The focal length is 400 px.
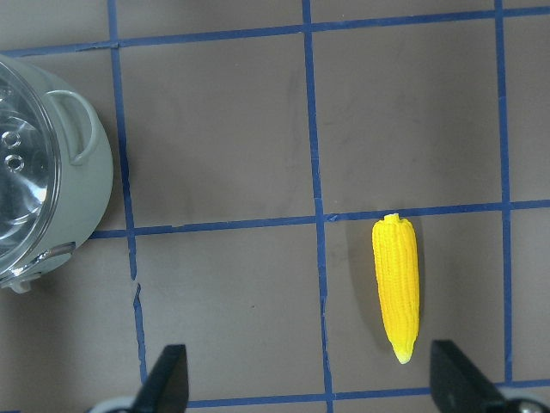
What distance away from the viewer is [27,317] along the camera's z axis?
528 millimetres

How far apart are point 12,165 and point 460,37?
534mm

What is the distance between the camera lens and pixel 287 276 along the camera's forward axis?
1.696 feet

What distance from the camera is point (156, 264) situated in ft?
1.703

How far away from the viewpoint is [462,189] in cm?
50.4

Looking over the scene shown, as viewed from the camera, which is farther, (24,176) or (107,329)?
(107,329)

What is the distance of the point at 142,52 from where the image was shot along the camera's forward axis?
49.7 centimetres

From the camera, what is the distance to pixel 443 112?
49.6cm

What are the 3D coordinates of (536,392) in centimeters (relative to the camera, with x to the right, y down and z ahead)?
(34.3, 24.3, 52.2)

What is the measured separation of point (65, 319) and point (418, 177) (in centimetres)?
49.5

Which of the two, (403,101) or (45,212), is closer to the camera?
(45,212)

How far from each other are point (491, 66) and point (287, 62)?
25.1 cm

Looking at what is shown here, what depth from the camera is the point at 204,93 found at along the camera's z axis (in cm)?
50.0

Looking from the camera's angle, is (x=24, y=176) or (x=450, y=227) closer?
(x=24, y=176)

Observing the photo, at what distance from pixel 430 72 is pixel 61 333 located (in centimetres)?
58.2

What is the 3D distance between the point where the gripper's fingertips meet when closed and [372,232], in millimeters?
346

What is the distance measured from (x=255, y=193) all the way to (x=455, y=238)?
0.856 ft

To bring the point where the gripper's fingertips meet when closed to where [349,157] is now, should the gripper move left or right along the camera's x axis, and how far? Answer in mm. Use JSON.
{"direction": "right", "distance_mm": 80}

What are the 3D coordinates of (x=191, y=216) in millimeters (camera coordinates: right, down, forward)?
(-109, 11, 513)

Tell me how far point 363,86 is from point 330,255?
0.217 m

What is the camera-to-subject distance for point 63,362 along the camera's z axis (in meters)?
0.532

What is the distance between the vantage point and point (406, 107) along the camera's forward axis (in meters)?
0.497

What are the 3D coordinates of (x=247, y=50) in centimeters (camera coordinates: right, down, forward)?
(-3.6, -19.6, 49.5)

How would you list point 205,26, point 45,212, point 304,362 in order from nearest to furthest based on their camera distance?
point 45,212
point 205,26
point 304,362

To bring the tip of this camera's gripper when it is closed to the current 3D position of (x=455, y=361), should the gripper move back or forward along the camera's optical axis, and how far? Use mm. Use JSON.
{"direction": "back", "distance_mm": 33}

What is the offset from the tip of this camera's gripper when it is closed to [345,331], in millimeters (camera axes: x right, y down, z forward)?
(79, 103, 360)

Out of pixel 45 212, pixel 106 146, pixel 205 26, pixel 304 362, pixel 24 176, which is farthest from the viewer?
pixel 304 362
